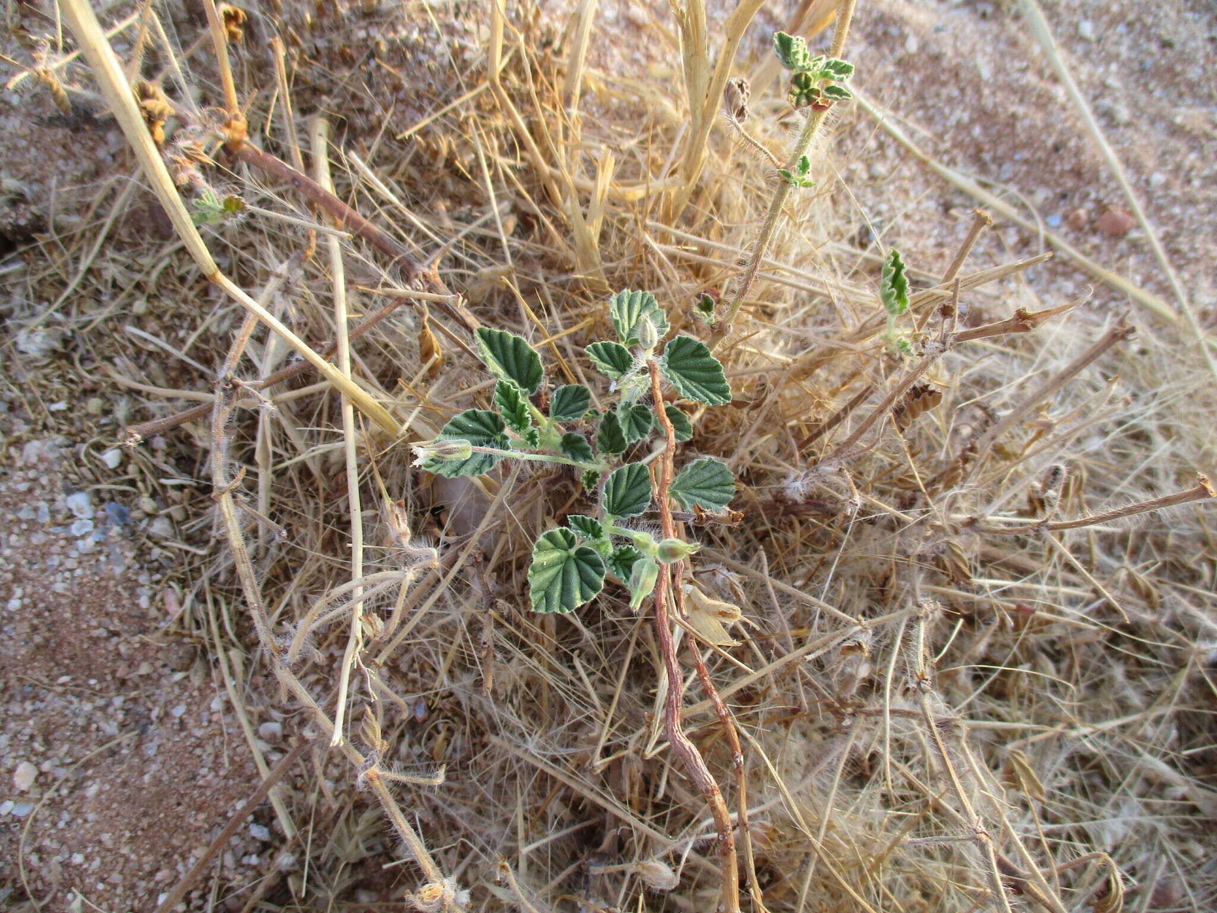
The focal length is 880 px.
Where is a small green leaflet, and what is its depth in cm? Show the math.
Location: (564, 572)
Edge pixels: (554, 611), (572, 532)
Size in pixels = sqrt((572 - 554)**2 + (611 - 532)**2) = 81 px
Real size ~ 1.8 cm
Depth = focal length * real size / size in pixels = 880 * 1.8 / 81 = 19.6 cm
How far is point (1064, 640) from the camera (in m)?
0.280
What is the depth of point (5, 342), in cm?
25.5
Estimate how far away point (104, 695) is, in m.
0.248
